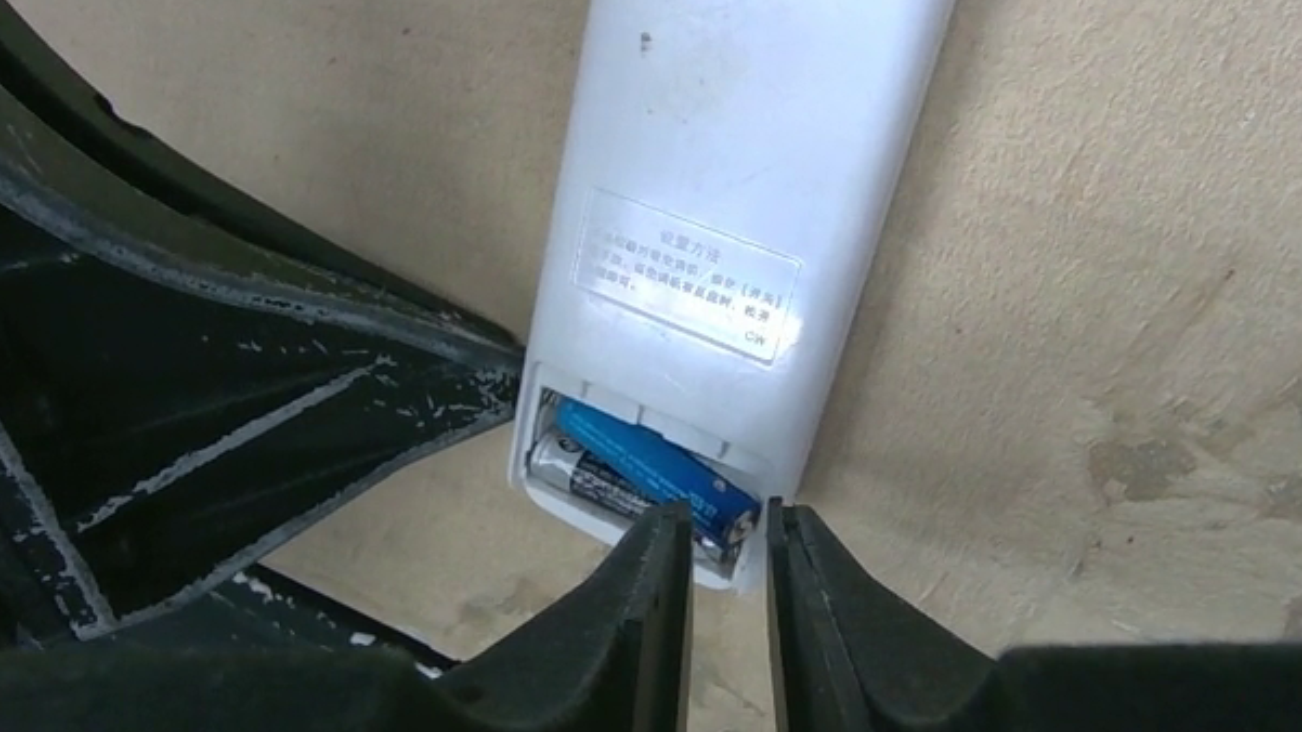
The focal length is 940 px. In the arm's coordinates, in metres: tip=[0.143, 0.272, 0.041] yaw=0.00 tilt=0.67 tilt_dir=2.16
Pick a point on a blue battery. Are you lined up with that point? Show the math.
Blue battery: at (663, 471)
Going straight down, the gripper lands at: (764, 485)
Error right in the picture: about -0.018 m
Error up in the picture: about 0.000 m
Picture right, in the arm's axes = (cos(yaw), sin(yaw)) = (cos(0.00), sin(0.00)) = (1.000, 0.000)
Picture up, in the arm's axes = (-sin(yaw), cos(yaw)) = (0.000, 1.000)
Move = error right * picture right + error up * picture up = -0.018 * (1.000, 0.000) + 0.000 * (0.000, 1.000) = (-0.018, 0.000) m
Target = tip + move = (0.143, 0.272) + (-0.018, 0.000) = (0.125, 0.272) m
Length of the move = sqrt((-0.018)^2 + 0.000^2) = 0.018 m
Lined up (within 0.02 m)? 0.018 < 0.02, so yes
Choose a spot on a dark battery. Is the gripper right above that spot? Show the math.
Dark battery: at (573, 464)
Going straight down, the gripper lands at: (764, 485)
Error right in the picture: about -0.039 m
Error up in the picture: about -0.003 m
Picture right, in the arm's axes = (cos(yaw), sin(yaw)) = (cos(0.00), sin(0.00)) = (1.000, 0.000)
Picture up, in the arm's axes = (-sin(yaw), cos(yaw)) = (0.000, 1.000)
Move = error right * picture right + error up * picture up = -0.039 * (1.000, 0.000) + (-0.003) * (0.000, 1.000) = (-0.039, -0.003) m
Target = tip + move = (0.143, 0.272) + (-0.039, -0.003) = (0.104, 0.269) m
Length of the move = sqrt((-0.039)^2 + (-0.003)^2) = 0.039 m
Lined up (within 0.02 m)? 0.039 >= 0.02, so no
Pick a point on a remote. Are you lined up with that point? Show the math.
Remote: at (763, 144)
Going straight down, the gripper lands at: (764, 485)
Error right in the picture: about 0.001 m
Error up in the picture: about 0.057 m
Picture right, in the arm's axes = (cos(yaw), sin(yaw)) = (cos(0.00), sin(0.00)) = (1.000, 0.000)
Picture up, in the arm's axes = (-sin(yaw), cos(yaw)) = (0.000, 1.000)
Move = error right * picture right + error up * picture up = 0.001 * (1.000, 0.000) + 0.057 * (0.000, 1.000) = (0.001, 0.057) m
Target = tip + move = (0.143, 0.272) + (0.001, 0.057) = (0.144, 0.329) m
Length of the move = sqrt(0.001^2 + 0.057^2) = 0.057 m
Lined up (within 0.02 m)? 0.057 >= 0.02, so no
